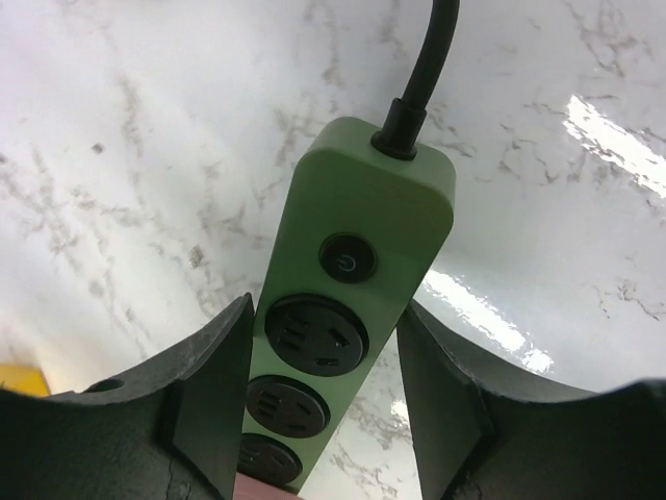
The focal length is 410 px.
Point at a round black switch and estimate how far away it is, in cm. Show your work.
Location: (348, 257)
Edge pixels: (319, 258), (376, 258)
Size in pixels = 376 - 319 = 57 px
Actual size ≈ 1.6 cm
Distance from the camera = focal length × actual size / size in pixels = 410 × 1.6 / 57 = 11.5 cm
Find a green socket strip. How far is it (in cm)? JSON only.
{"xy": [350, 190], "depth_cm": 10.7}
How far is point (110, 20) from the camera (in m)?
0.198
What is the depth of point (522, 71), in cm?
14.0
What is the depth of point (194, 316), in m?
0.242
